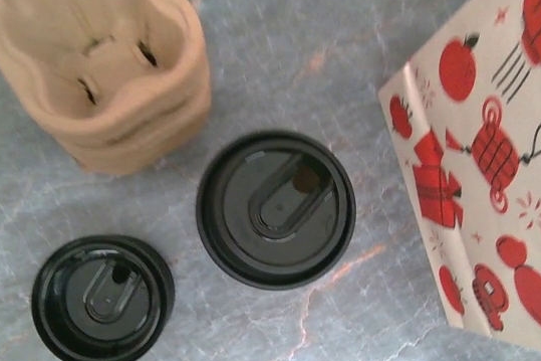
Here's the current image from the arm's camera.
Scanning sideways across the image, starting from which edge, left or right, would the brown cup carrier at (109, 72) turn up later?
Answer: Right
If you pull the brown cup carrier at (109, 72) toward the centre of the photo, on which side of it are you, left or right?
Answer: Right
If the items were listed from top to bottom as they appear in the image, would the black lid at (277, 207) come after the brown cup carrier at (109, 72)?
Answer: Yes
